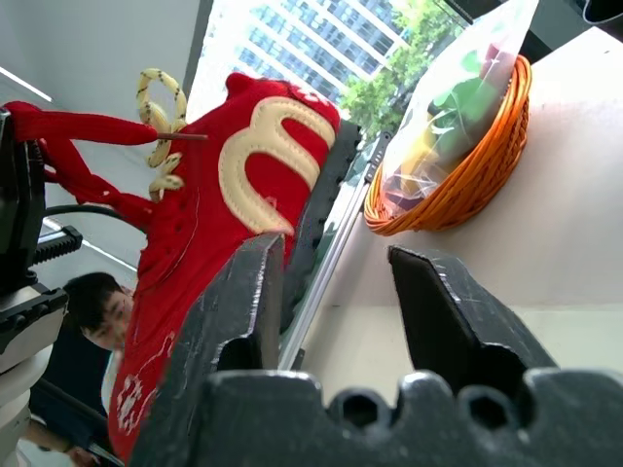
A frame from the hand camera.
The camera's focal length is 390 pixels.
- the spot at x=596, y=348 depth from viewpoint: 22.2 cm
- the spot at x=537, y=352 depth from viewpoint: 6.5 cm
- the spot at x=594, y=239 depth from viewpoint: 25.3 cm
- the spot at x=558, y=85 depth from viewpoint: 36.8 cm
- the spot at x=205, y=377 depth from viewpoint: 6.1 cm
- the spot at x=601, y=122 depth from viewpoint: 29.4 cm
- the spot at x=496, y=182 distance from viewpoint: 36.0 cm
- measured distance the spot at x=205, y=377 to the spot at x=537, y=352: 5.6 cm
